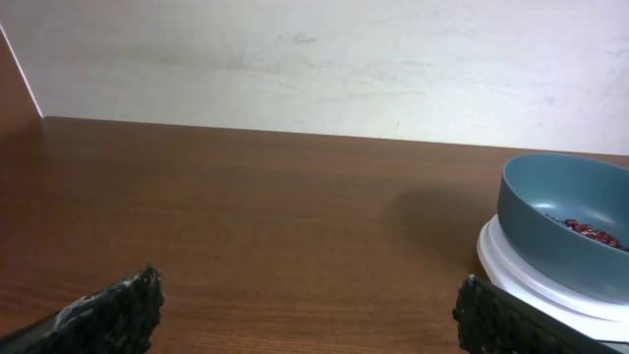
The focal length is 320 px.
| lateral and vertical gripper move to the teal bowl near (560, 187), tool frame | 275 mm right and 93 mm down |
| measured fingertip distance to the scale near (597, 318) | 300 mm |
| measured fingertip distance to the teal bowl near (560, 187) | 379 mm |
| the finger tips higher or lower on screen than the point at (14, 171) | lower |
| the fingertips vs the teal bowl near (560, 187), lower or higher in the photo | lower |
